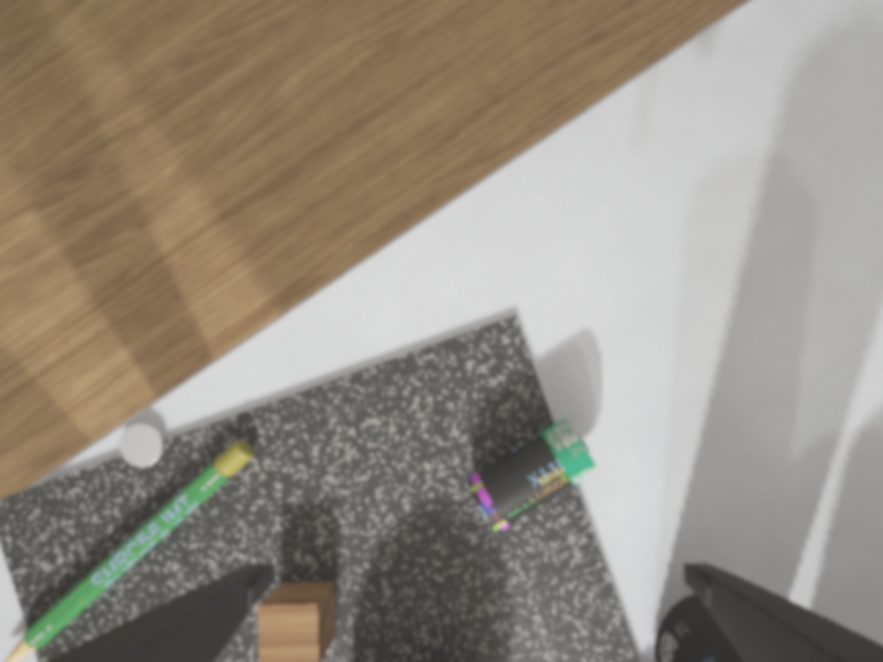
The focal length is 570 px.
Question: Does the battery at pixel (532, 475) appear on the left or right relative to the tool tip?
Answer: Right

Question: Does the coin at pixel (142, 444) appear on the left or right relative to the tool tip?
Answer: Left

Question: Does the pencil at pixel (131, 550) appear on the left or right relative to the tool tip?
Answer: Left

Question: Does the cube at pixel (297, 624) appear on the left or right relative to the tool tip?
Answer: Left

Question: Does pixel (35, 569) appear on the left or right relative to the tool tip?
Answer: Left

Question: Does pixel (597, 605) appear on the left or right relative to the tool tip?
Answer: Right

